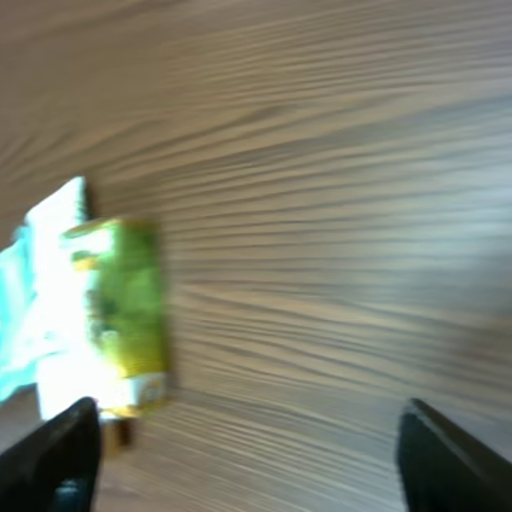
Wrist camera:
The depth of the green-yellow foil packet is 30.4 centimetres.
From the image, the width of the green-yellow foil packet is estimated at 5.4 centimetres.
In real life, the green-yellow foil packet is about 12.7 centimetres long.
